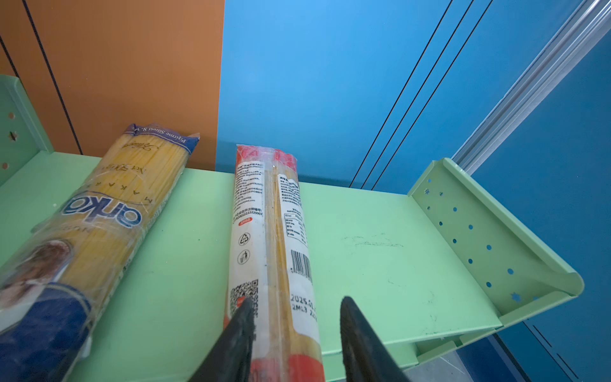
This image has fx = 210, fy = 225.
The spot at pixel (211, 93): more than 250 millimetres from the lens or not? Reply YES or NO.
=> YES.
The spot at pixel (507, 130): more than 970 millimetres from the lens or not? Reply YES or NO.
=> NO.
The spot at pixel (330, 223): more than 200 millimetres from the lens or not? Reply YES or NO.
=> YES.
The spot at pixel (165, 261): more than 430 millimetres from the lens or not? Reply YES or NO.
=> NO.
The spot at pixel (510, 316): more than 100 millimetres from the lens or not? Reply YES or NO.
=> YES.
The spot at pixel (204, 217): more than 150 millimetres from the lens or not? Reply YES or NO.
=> YES.
